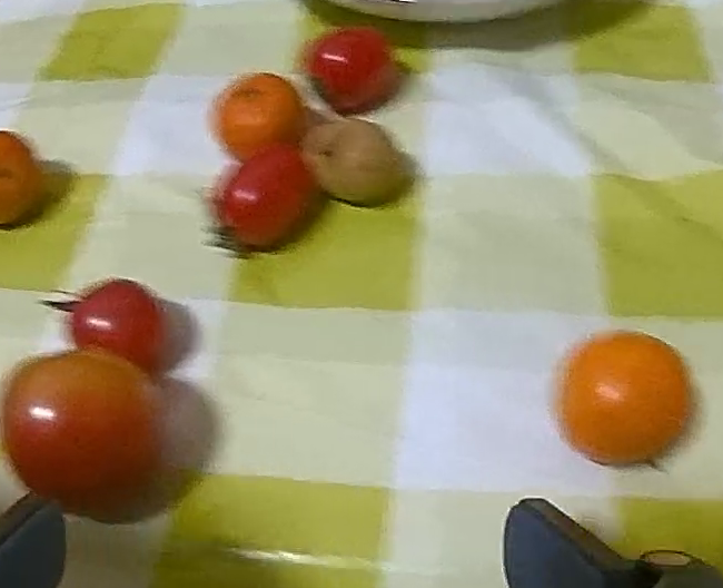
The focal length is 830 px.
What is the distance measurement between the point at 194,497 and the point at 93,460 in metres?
0.03

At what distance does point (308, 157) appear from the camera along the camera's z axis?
266mm

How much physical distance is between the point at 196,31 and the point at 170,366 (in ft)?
0.58

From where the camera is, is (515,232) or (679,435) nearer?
(679,435)

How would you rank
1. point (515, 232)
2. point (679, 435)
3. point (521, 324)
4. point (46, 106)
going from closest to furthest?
1. point (679, 435)
2. point (521, 324)
3. point (515, 232)
4. point (46, 106)

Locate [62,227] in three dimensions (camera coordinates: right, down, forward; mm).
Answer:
(-105, -24, 278)

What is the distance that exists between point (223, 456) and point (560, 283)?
0.365ft

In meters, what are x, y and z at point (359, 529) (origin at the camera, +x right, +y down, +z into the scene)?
(0.000, 0.059, 0.202)

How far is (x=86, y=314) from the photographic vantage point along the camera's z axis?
22.6 cm

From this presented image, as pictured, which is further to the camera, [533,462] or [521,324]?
[521,324]

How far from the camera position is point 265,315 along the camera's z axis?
9.77 inches

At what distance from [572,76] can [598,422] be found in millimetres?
161

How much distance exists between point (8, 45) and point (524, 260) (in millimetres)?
266

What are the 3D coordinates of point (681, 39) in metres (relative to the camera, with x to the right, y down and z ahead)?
(0.135, -0.105, 0.317)

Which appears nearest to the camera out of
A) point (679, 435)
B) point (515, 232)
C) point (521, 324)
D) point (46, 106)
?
point (679, 435)

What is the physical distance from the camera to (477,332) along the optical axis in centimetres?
23.8

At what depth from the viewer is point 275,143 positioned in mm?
277

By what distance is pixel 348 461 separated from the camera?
0.21 meters

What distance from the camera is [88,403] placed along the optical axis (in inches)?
7.41

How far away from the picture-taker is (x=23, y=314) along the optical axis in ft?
0.83

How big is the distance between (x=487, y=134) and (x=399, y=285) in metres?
0.07

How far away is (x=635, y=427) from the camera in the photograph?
19.2cm

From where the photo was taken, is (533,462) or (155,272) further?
(155,272)
